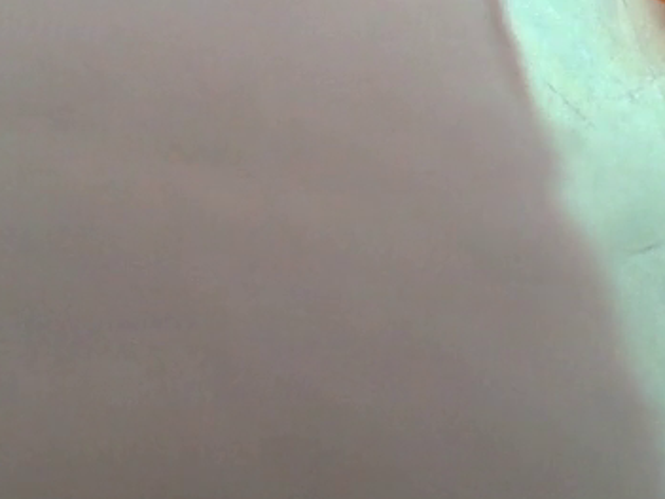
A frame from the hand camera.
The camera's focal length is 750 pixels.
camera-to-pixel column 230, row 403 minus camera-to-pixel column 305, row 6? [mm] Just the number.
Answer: -28
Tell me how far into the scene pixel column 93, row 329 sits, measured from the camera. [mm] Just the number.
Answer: 123
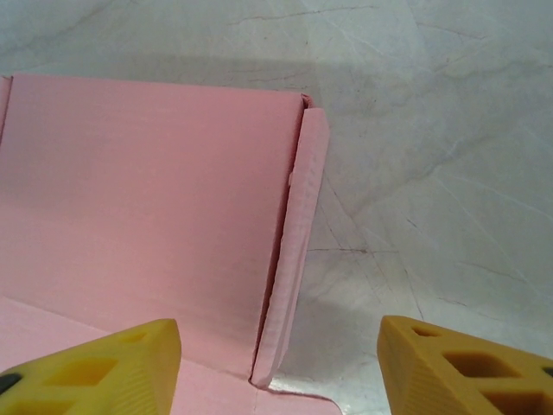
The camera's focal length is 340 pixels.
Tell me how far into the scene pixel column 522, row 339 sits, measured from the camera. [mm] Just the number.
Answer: 131
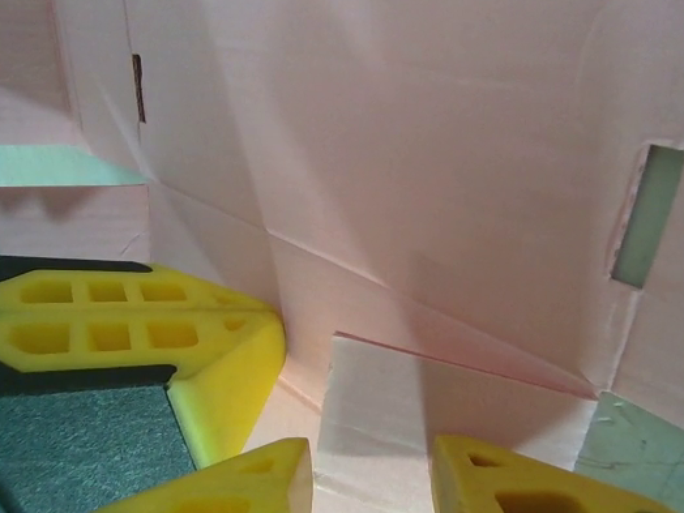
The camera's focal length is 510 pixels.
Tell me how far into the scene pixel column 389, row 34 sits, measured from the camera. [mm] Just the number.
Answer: 94
